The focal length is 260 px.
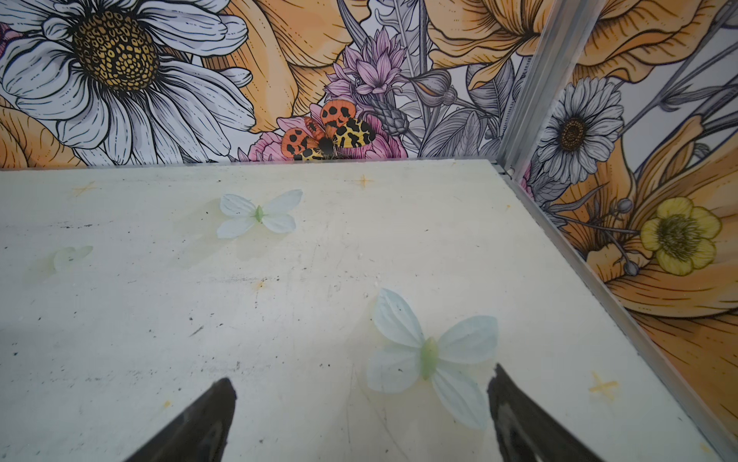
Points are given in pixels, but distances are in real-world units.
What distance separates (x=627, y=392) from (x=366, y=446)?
0.190 metres

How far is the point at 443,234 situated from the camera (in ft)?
0.958

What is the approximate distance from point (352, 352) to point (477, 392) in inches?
3.66

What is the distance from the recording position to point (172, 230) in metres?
0.294

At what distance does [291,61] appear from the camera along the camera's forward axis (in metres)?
0.346

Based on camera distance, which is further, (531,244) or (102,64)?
(102,64)

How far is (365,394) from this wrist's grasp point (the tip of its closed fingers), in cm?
10.1

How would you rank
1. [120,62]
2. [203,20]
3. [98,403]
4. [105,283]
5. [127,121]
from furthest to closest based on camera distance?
[127,121] > [120,62] > [203,20] > [105,283] > [98,403]

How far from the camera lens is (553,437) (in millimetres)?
65

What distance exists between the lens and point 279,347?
0.204 metres

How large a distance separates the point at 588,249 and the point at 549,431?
350mm

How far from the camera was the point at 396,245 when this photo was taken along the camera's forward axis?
0.920ft

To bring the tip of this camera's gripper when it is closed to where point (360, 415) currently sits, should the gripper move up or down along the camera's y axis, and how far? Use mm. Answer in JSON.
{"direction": "down", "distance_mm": 58}

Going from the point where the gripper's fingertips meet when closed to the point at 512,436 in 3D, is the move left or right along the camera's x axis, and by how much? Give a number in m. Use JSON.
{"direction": "right", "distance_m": 0.047}

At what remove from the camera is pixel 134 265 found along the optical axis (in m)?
0.260

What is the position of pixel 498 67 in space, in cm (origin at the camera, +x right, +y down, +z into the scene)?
(19.4, -23.3, 36.8)

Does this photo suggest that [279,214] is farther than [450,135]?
No

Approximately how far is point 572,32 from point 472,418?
42.8 cm

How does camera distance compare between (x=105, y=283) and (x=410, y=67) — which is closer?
(x=105, y=283)

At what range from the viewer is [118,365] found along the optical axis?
7.65 inches

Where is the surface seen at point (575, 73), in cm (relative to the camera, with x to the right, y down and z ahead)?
(27.3, -20.2, 33.1)

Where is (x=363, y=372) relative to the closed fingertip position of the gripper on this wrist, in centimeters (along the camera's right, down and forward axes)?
(0.1, 4.0, 9.7)

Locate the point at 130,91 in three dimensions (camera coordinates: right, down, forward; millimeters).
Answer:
(-319, -195, 356)

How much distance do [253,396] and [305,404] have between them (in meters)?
0.037

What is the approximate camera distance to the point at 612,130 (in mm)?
288

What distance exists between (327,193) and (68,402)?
281 millimetres

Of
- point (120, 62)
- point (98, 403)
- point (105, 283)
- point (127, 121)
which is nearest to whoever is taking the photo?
point (98, 403)
